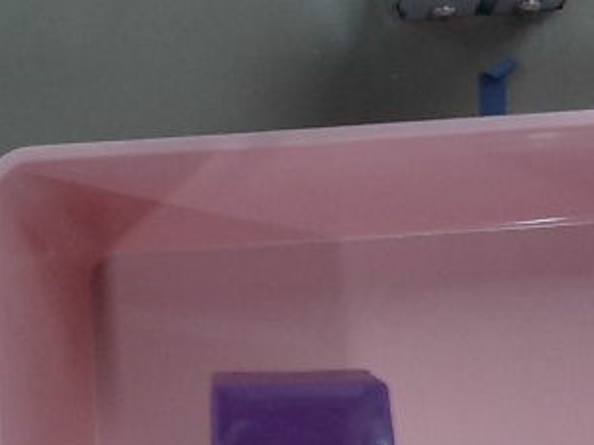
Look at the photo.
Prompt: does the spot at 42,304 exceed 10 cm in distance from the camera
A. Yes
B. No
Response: A

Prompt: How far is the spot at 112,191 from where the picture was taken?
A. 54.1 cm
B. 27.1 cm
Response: B

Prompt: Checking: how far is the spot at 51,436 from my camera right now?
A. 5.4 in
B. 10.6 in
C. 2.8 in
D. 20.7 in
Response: B

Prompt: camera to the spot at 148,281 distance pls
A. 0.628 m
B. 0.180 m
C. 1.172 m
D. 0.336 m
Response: D

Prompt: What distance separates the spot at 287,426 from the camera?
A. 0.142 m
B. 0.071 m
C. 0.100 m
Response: A

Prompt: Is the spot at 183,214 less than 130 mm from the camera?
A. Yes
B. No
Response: B

